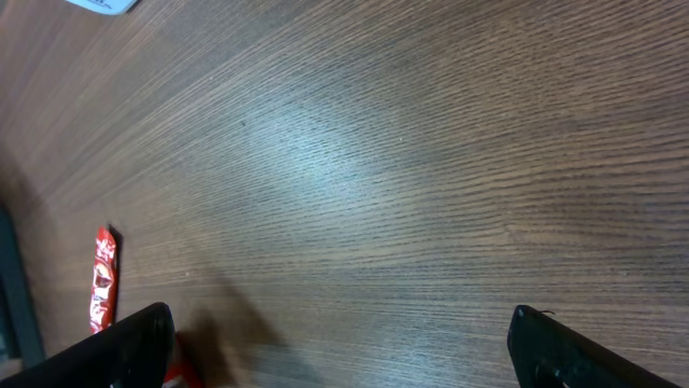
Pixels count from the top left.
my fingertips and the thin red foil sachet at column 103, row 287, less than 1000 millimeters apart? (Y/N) Y
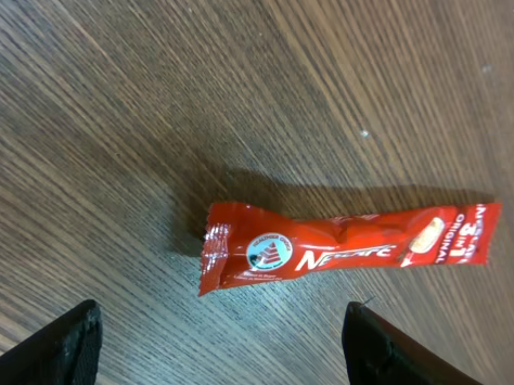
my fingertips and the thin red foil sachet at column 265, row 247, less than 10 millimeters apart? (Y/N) N
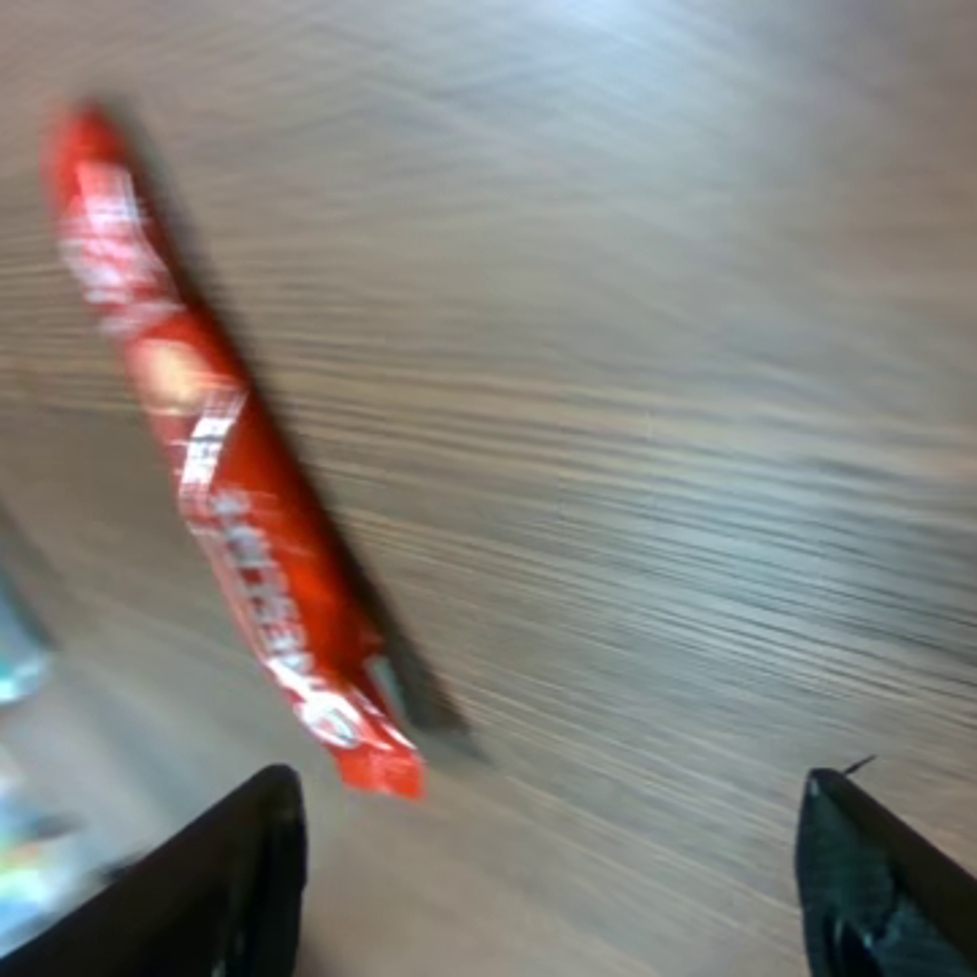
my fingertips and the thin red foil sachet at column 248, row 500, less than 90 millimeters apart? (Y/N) N
